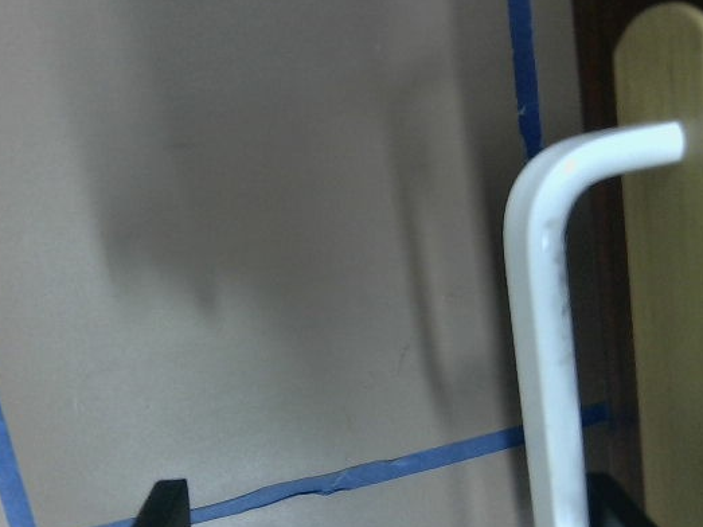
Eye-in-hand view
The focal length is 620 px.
Input: Which is the far one, the surface at (377, 346) or the surface at (545, 520)?
Output: surface at (377, 346)
Input: Which is the far one, the surface at (100, 401) or the surface at (657, 50)?
Output: surface at (100, 401)
Input: Which is the far one, the surface at (50, 125) or the surface at (551, 30)?
Output: surface at (551, 30)
Input: What's the range from the camera to the surface at (34, 352), in mm? No need to be exact. Leave out the unit.
Output: 243
Input: Kindly provide the distance between the surface at (551, 30) and the surface at (50, 125). Give it in mm. No need to be exact. Leave out the unit.
Output: 206
